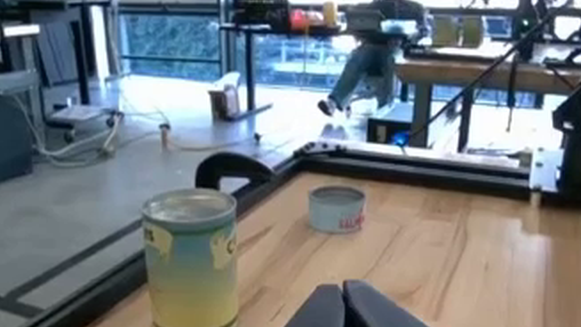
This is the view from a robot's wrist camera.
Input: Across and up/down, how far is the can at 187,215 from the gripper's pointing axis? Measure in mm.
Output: left by 79mm / down by 86mm
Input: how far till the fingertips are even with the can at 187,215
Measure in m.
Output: 0.275m
